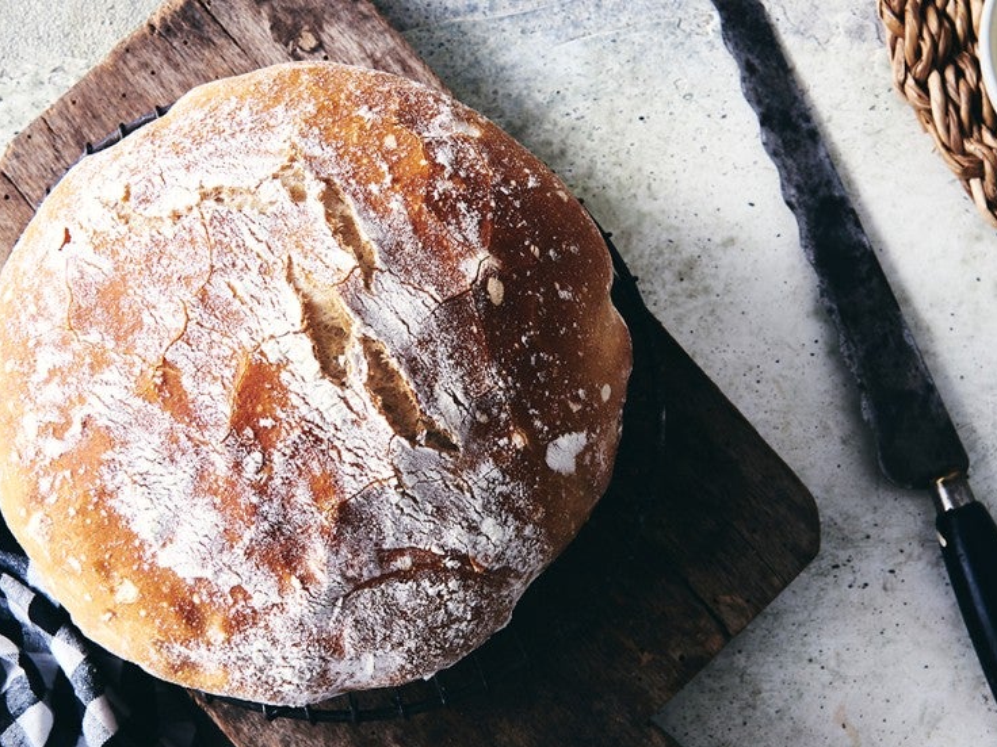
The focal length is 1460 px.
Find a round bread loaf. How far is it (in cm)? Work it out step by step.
Position in the image: (301, 382)
Edge pixels: (35, 571), (572, 198)
Apparent size = √((572 − 35)² + (571 − 198)²) = 654 px
Real size ≈ 22.9 cm
Distance from the camera = focal length × real size ÷ apparent size = 1460 × 22.9 ÷ 654 = 51.1 cm
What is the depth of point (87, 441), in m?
0.513
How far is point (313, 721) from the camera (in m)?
0.593
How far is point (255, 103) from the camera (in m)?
0.526
